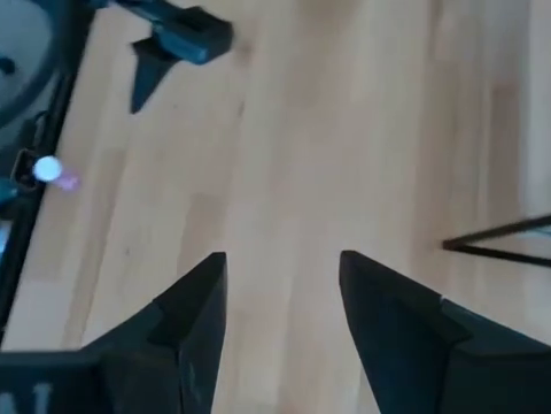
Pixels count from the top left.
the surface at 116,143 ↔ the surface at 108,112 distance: 4.7 centimetres
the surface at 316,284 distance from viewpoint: 45.9 centimetres
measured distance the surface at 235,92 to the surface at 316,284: 27.5 centimetres
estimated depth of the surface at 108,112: 48.8 centimetres
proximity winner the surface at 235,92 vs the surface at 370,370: the surface at 370,370
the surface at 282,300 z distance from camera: 45.2 centimetres
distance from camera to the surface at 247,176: 48.0 centimetres
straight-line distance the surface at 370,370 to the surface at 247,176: 40.4 centimetres
